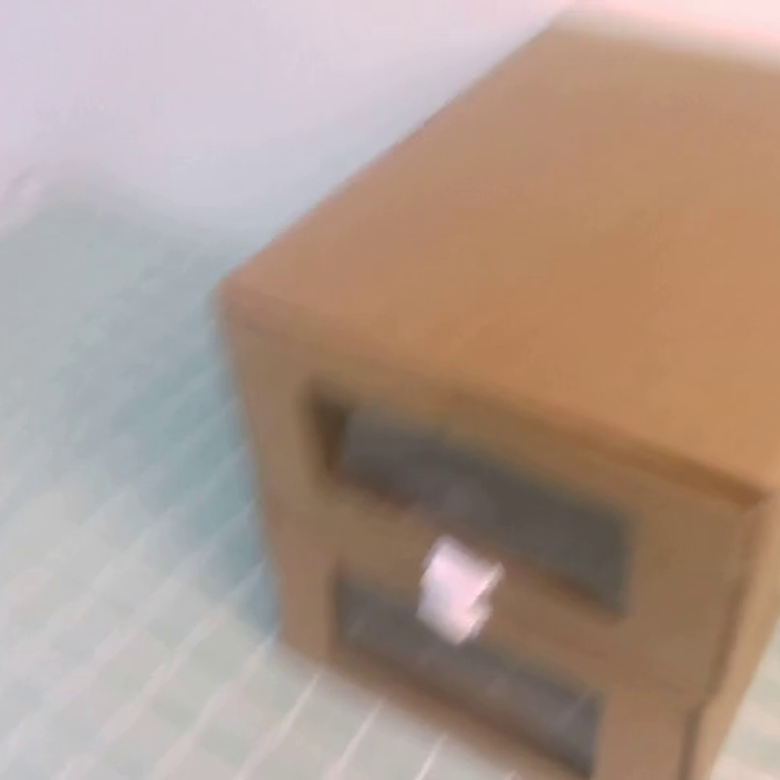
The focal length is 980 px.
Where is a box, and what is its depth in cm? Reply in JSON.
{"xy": [572, 340], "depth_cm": 44.9}
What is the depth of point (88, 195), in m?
1.089
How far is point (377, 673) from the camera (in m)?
0.623
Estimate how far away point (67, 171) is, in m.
1.081
